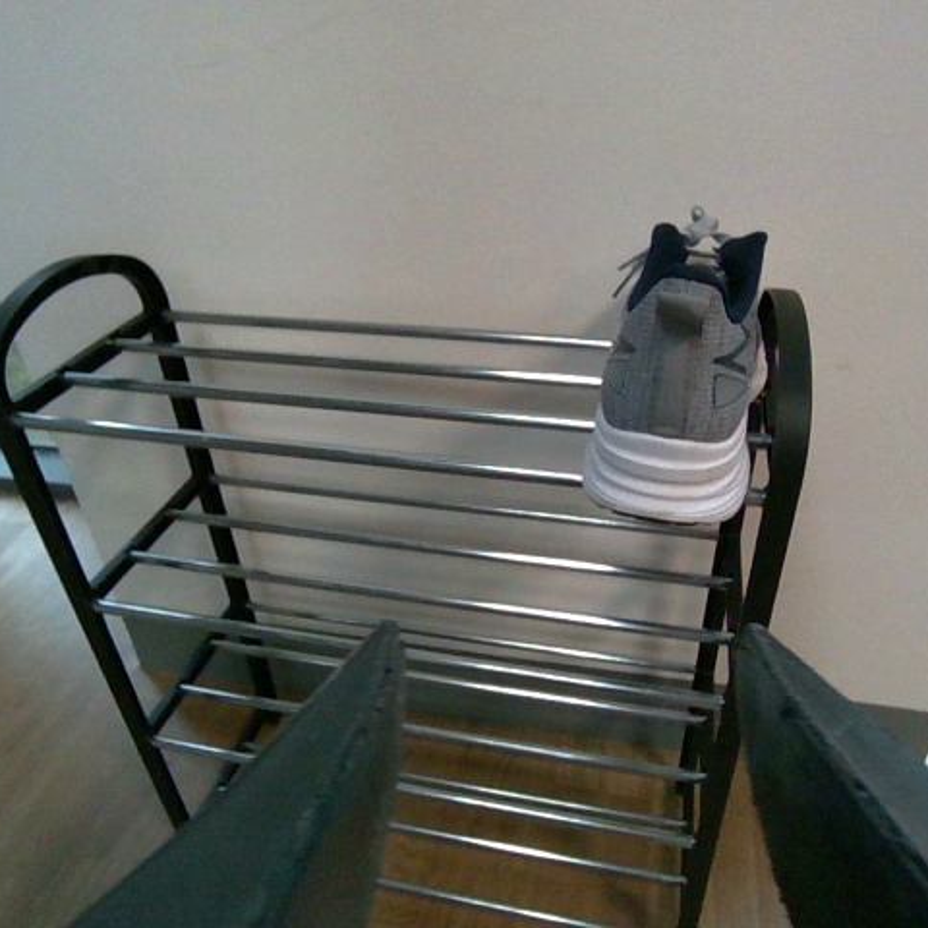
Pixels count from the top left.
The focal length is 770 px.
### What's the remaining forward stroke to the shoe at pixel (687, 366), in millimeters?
Looks like 230 millimeters.

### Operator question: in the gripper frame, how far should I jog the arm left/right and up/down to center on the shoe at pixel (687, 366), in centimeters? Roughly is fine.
It's 7 centimeters right and 5 centimeters down in the gripper's frame.

